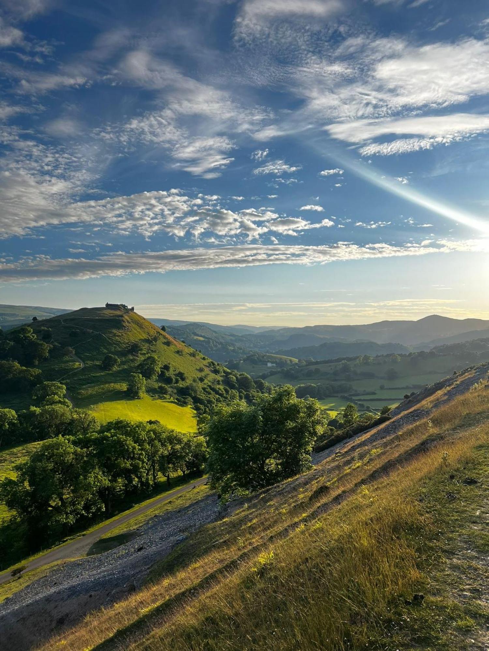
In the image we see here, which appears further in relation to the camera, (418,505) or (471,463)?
(471,463)

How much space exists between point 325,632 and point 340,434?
198 feet

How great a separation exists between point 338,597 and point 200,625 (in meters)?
4.81

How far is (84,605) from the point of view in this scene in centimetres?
2445

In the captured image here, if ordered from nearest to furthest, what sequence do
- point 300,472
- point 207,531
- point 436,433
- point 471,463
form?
point 471,463
point 436,433
point 207,531
point 300,472

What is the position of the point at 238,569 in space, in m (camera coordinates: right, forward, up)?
(-0.23, 12.43, -9.75)

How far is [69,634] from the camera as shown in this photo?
20031mm

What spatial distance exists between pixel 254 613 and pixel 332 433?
76471 millimetres

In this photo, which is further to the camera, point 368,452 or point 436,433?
point 368,452

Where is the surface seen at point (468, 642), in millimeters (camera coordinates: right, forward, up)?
(3885, 5383, -5488)

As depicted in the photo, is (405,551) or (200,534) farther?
(200,534)

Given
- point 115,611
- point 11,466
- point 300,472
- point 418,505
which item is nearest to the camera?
point 418,505

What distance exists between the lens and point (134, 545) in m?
39.3

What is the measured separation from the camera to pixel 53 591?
2927 cm

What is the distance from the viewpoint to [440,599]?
6.41m

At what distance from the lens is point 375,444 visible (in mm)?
33188

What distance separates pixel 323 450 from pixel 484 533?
171ft

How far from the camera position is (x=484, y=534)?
8484 mm

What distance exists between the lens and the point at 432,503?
10.7 meters

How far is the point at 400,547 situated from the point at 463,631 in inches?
103

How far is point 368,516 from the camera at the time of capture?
35.1 feet

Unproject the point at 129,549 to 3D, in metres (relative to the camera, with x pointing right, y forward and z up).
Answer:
(-14.23, 38.41, -27.68)

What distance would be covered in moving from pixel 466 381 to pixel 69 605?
55908mm
